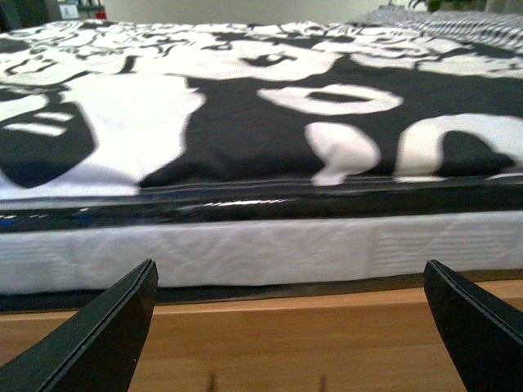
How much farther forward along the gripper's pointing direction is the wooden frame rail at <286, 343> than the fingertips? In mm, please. 63
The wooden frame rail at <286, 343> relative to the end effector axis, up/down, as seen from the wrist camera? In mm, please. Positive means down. +122
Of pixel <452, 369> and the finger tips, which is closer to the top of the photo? the finger tips
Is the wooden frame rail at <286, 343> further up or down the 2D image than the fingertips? down
